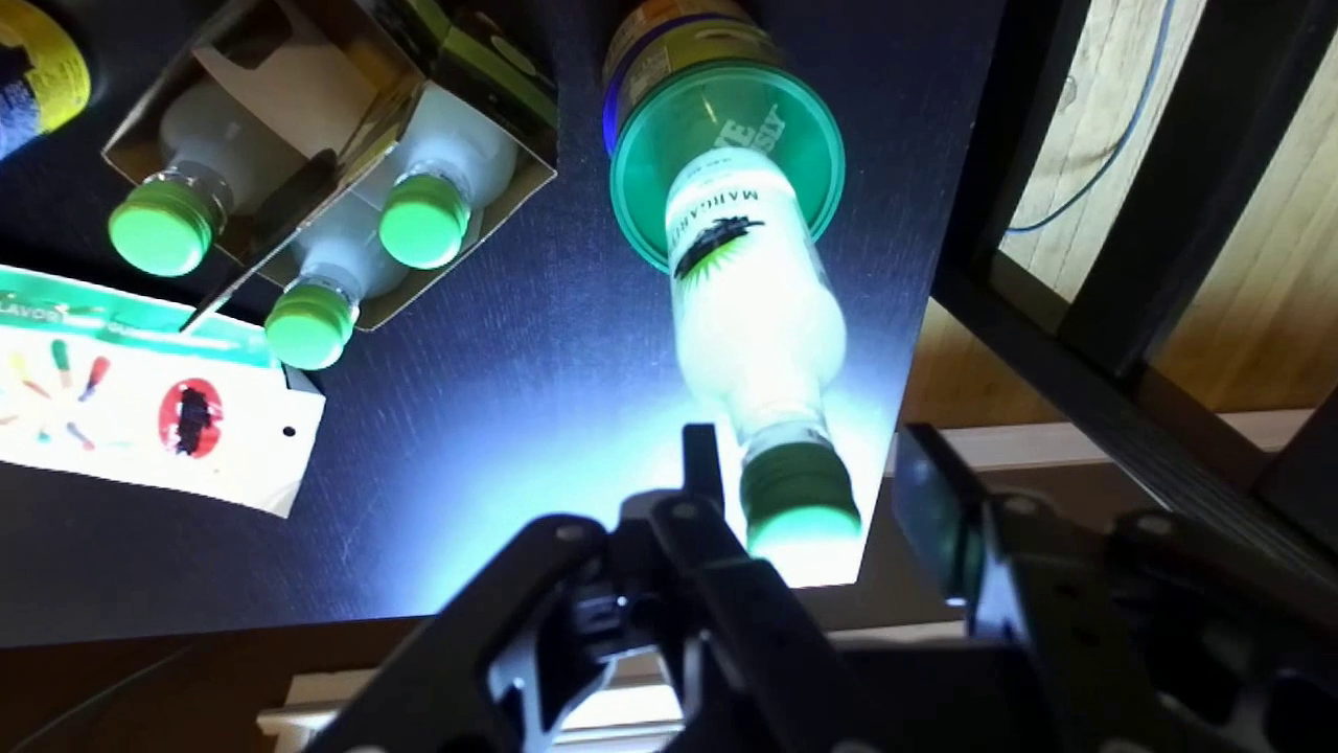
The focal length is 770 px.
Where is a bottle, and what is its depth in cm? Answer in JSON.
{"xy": [230, 160], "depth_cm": 26.7}
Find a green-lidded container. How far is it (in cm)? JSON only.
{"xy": [732, 103], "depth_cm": 26.6}
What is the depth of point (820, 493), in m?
0.158
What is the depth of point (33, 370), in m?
0.416
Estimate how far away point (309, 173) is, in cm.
25.7
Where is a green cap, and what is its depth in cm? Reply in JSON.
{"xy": [424, 218], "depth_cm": 23.8}
